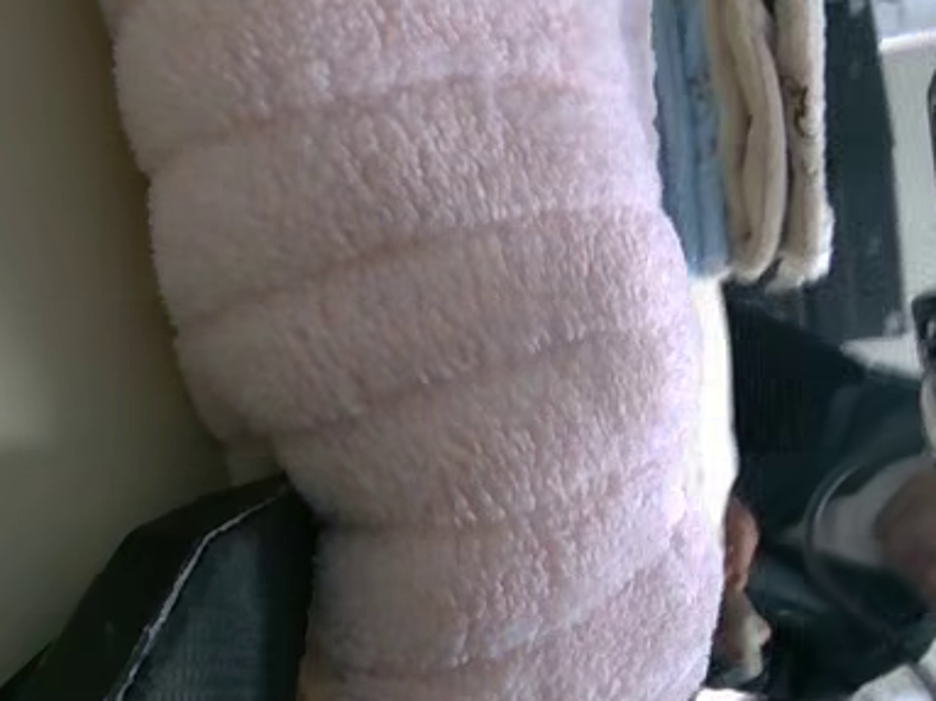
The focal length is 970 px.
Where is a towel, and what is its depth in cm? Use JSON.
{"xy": [382, 32], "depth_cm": 7.8}
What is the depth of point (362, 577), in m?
0.09
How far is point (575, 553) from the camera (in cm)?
8.8
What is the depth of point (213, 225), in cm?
7.7
